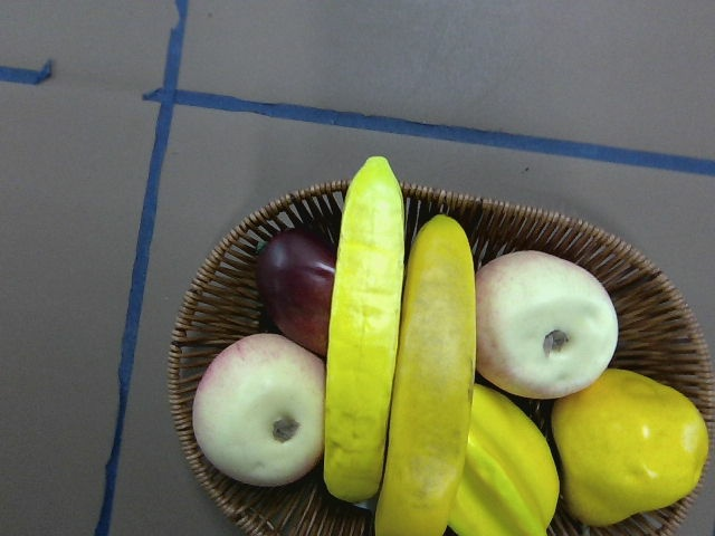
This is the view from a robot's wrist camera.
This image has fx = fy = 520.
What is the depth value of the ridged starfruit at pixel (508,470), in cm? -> Around 26.5 centimeters.
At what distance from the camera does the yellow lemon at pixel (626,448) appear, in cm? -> Looks like 25.3 centimeters.
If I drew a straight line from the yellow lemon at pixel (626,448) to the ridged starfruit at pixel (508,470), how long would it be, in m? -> I get 0.058 meters.
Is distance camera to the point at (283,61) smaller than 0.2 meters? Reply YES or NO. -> NO.
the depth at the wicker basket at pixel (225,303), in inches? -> The wicker basket at pixel (225,303) sits about 12.6 inches away.
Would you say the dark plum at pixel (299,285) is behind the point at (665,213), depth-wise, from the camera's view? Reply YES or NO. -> NO.
